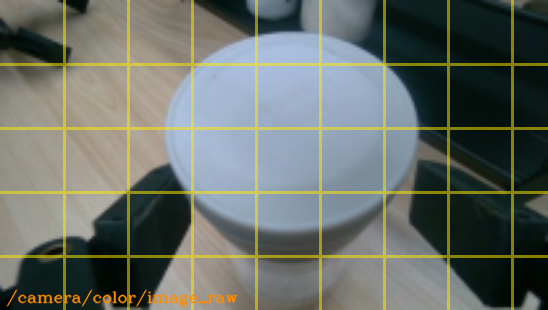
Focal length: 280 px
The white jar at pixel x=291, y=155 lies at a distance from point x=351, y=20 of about 19.4 cm.
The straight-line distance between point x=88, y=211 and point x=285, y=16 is 24.9 cm.
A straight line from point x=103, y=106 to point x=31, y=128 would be 6.2 cm long.
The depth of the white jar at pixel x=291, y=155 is 8.4 cm.
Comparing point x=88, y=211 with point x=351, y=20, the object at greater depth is point x=351, y=20.
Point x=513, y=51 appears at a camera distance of 25.5 cm.
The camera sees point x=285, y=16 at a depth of 28.7 cm.
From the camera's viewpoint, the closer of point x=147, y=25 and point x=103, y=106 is point x=103, y=106.
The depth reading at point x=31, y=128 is 24.3 cm.
